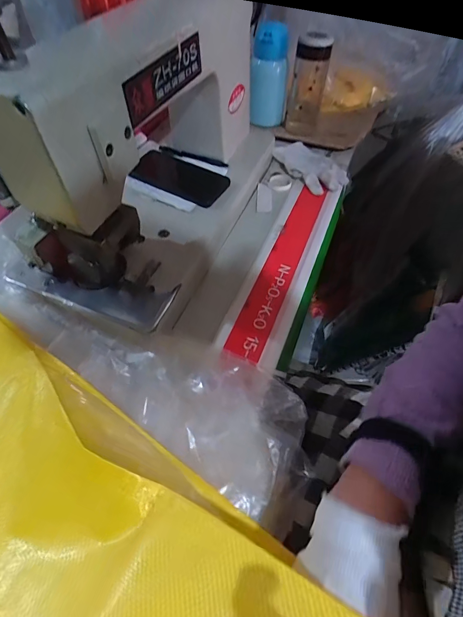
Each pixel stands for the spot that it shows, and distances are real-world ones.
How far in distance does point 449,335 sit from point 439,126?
786mm

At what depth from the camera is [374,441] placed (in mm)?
285

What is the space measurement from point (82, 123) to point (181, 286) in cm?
21.9

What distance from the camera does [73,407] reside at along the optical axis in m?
0.331

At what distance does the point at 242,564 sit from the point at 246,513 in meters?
0.090

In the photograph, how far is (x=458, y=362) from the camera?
0.301 m

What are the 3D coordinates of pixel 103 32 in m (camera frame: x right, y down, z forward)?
(-0.113, -0.242, 0.302)

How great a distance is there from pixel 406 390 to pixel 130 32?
1.387 ft

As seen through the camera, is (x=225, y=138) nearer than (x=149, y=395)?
No

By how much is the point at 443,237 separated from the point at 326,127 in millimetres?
511

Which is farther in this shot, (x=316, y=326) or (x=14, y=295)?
(x=316, y=326)

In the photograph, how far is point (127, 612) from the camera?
0.231m

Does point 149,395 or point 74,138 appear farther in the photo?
point 149,395

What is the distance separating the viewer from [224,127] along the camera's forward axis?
0.586m

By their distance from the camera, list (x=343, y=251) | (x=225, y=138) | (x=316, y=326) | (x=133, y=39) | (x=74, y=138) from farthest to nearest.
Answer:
(x=316, y=326)
(x=343, y=251)
(x=225, y=138)
(x=133, y=39)
(x=74, y=138)

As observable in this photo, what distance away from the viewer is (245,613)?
22.4cm

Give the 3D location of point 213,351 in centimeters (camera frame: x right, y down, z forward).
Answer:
(-2.3, 5.5, 44.1)

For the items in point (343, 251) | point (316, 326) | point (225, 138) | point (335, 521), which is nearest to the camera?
point (335, 521)

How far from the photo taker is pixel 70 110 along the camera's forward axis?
0.968 ft

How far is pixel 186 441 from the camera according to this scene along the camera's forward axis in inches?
14.50

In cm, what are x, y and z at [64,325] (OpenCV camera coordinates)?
(-21.9, 2.2, 45.3)

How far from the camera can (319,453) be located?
0.460m

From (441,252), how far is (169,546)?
1101mm
